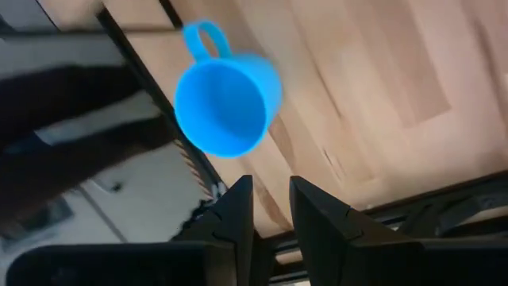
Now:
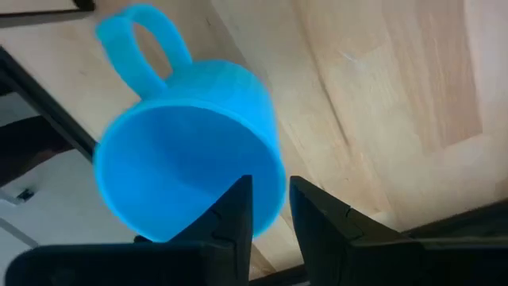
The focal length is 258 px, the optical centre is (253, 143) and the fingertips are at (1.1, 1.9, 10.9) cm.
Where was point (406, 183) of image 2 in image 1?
[393, 155]
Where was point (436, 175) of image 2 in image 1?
[418, 148]
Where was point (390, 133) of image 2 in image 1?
[373, 111]
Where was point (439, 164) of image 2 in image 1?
[419, 138]
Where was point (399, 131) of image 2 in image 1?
[380, 109]
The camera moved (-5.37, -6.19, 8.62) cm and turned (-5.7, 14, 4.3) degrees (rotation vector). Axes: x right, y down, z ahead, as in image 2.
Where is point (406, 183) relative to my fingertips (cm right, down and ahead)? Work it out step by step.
Match in image 1: (393, 155)
Lens distortion: small
Without the rotation = (393, 155) rotated by (5.7, -14, -4.3) degrees = (319, 122)
Shift in x = 319 - 406 = -87 px
Pixels from centre = 319 - 253 = 66 px
Depth = (focal length * move right - pixels from centre * move ahead) / shift = (258 * (-5.37) - 66 * 8.62) / (-87) = (-1385.46 - 568.92) / (-87) = -1954.38 / (-87) = 22.5 cm
Right of the camera = (x - centre x) * depth / focal length = (406 - 253) * 22.5 / 258 = 13.3 cm
Down from the camera = (y - centre y) * depth / focal length = (183 - 143) * 22.5 / 258 = 3.5 cm
From the fingertips = (right, down, depth) - fingertips = (13.3, 3.5, 22.5) - (1.1, 1.9, 10.9) = (12.2, 1.6, 11.6) cm
Is that point where the fingertips would close? no
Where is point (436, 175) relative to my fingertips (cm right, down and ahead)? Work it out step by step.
Match in image 1: (418, 148)
Lens distortion: small
Without the rotation = (418, 148) rotated by (5.7, -14, -4.3) degrees = (339, 114)
Shift in x = 339 - 436 = -97 px
Pixels from centre = 339 - 253 = 86 px
Depth = (focal length * move right - pixels from centre * move ahead) / shift = (258 * (-5.37) - 86 * 8.62) / (-97) = (-1385.46 - 741.32) / (-97) = -2126.78 / (-97) = 21.9 cm
Right of the camera ~ 15.7 cm
Down from the camera ~ 2.7 cm
From the fingertips = (right, down, depth) - fingertips = (15.7, 2.7, 21.9) - (1.1, 1.9, 10.9) = (14.6, 0.8, 11.0) cm
Is that point where the fingertips would close? no
